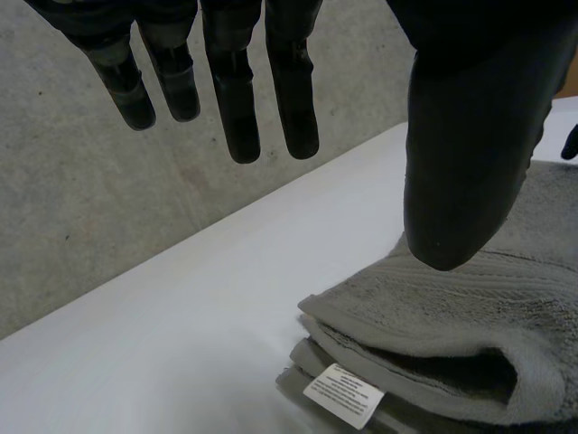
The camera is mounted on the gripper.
1. Can you tell if the table seen at (181, 307) is closer to the camera than the surface at (73, 54)?
Yes
2. Can you tell if the surface at (11, 274) is closer to the camera than the surface at (186, 227)?
Yes
3. Can you tell if the surface at (227, 162) is closer to the camera than the surface at (27, 106)?
No
